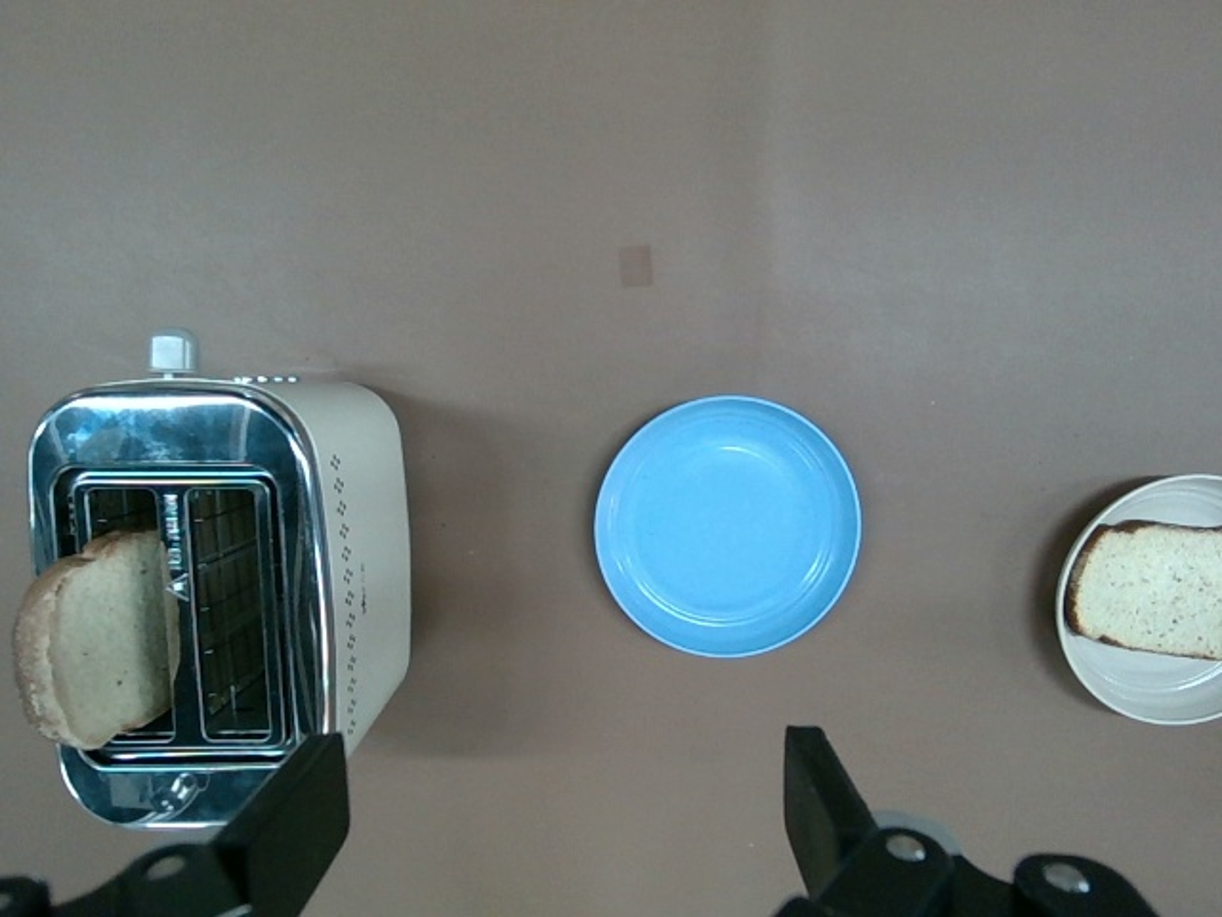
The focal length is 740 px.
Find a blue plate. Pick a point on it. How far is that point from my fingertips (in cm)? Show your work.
Where the fingertips would meet: pixel (570, 746), depth ≈ 16.4 cm
Blue plate: pixel (728, 516), depth ≈ 56.5 cm
Forward = object depth - fingertip depth = 56.5 - 16.4 = 40.1 cm
Right of the fingertips ≈ 9.5 cm
Down from the fingertips ≈ -2.4 cm
Distance = sqrt(forward^2 + right^2 + down^2) = sqrt(40.1^2 + 9.5^2 + (-2.4)^2) = 41.3 cm
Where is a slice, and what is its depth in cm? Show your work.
Location: (96, 635)
Edge pixels: (90, 542), (101, 744)
Size in pixels = sqrt((101 - 90)^2 + (744 - 542)^2) = 202 px
True size ≈ 10.2 cm
Distance = focal length * true size / size in pixels = 740 * 10.2 / 202 = 37.4 cm
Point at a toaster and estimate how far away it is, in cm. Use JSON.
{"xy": [270, 482], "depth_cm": 38.2}
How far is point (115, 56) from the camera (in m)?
0.525
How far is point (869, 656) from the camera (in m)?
0.588
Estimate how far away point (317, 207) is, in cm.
54.0
